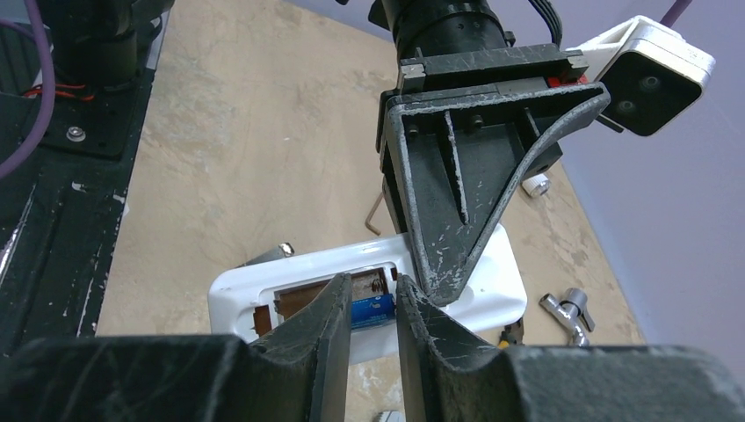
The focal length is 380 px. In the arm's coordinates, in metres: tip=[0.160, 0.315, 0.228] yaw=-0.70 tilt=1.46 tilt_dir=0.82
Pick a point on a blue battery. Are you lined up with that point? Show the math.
Blue battery: pixel (372, 311)
Going straight down, the gripper lands at: (367, 290)
Error right in the picture ~ 0.002 m
Error up in the picture ~ -0.009 m
Picture right, in the arm's axes = (cos(yaw), sin(yaw)) = (cos(-0.70), sin(-0.70)) = (0.765, -0.644)
Picture up, in the arm's axes = (-sin(yaw), cos(yaw)) = (0.644, 0.765)
Move = error right * picture right + error up * picture up = 0.002 * (0.765, -0.644) + (-0.009) * (0.644, 0.765) = (-0.004, -0.008) m
Goal = tip + move = (0.160, 0.315) + (-0.004, -0.008) = (0.156, 0.307) m
Length of the move = sqrt((-0.004)**2 + (-0.008)**2) = 0.009 m
Lined up (within 0.02 m)? 0.009 < 0.02, so yes
